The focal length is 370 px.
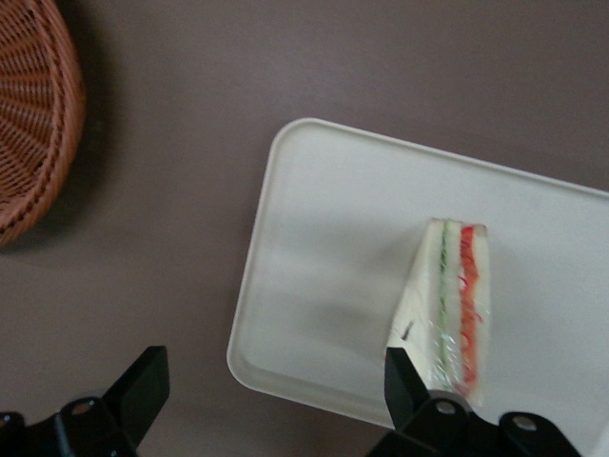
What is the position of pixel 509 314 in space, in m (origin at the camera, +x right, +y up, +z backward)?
(0.183, -0.073, -0.332)

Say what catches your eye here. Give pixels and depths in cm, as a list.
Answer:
- sandwich (447,305): 25.3 cm

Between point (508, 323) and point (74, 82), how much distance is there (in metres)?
0.416

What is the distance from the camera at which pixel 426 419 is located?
99mm

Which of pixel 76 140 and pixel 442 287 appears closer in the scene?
pixel 442 287

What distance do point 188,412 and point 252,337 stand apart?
11.9cm

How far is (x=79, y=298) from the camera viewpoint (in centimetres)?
37.9

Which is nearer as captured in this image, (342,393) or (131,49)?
(131,49)

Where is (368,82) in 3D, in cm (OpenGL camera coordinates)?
(5.1, 12.6, -30.6)

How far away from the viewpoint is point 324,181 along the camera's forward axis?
32.6 centimetres

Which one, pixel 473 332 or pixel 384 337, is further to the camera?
pixel 384 337

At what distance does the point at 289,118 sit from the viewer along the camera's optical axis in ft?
1.049

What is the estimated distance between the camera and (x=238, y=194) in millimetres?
339

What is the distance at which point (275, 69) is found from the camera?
31.2 centimetres

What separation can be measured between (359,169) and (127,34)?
23.2 centimetres

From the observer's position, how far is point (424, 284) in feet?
0.868

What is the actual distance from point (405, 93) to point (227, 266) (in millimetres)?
222

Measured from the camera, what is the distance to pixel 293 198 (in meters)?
0.332
